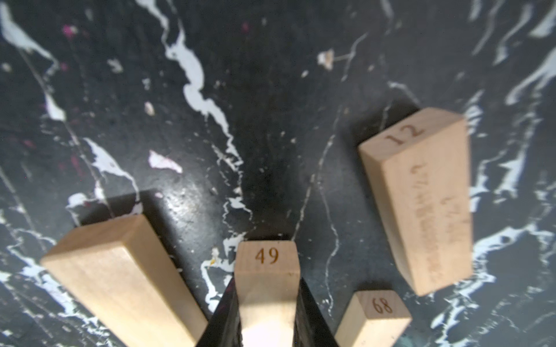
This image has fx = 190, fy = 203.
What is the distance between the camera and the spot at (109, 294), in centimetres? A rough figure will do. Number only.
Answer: 7
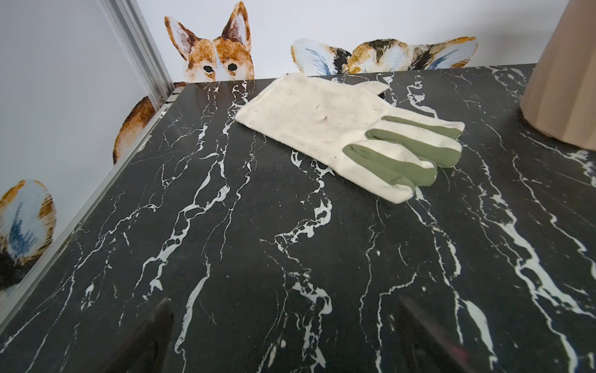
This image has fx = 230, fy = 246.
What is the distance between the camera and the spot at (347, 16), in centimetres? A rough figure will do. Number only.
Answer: 35
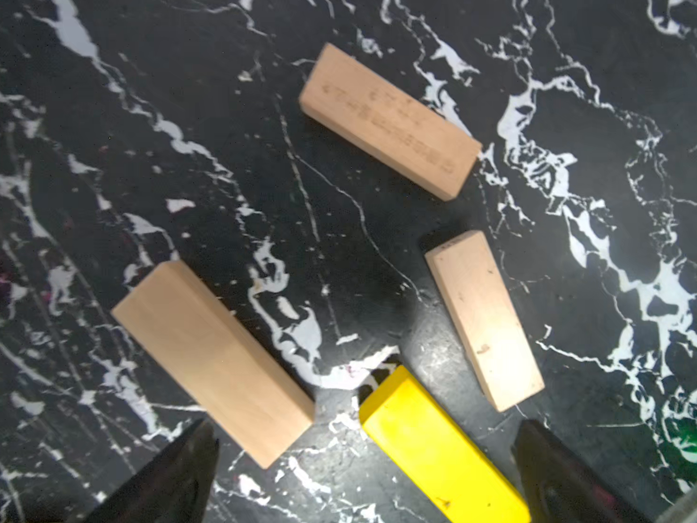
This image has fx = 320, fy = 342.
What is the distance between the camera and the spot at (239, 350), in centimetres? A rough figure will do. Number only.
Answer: 14
